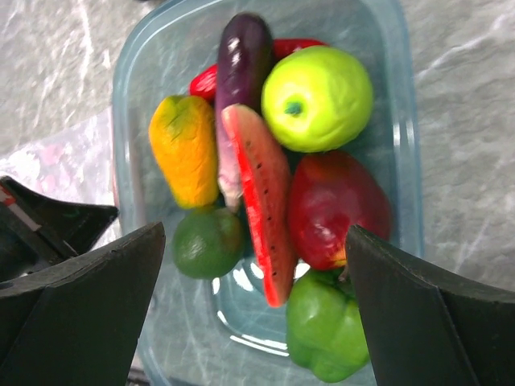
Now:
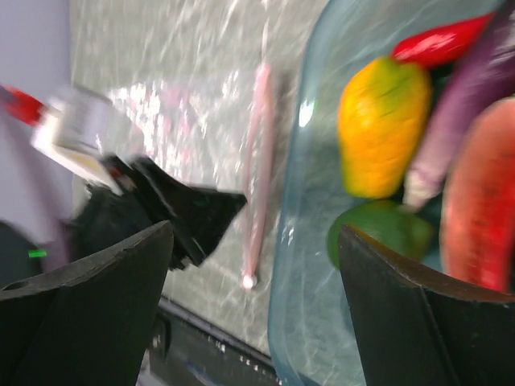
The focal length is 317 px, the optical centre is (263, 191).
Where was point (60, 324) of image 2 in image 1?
on the gripper
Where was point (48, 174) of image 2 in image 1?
out of view
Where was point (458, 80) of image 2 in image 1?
[216, 101]
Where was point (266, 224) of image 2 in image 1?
hidden
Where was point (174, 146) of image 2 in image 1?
hidden
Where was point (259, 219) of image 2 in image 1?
hidden
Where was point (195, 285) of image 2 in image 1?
hidden
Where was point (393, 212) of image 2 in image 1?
[207, 214]
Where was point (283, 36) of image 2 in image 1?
hidden
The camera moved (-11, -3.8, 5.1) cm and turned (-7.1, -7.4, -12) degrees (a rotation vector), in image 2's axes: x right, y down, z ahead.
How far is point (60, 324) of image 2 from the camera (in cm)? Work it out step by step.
Same point in image 1: it moves with the camera, so can't triangulate
Estimated depth ≈ 7.1 cm
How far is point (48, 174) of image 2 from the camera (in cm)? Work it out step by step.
Same point in image 1: out of view, so can't triangulate
Estimated depth ≈ 67.5 cm
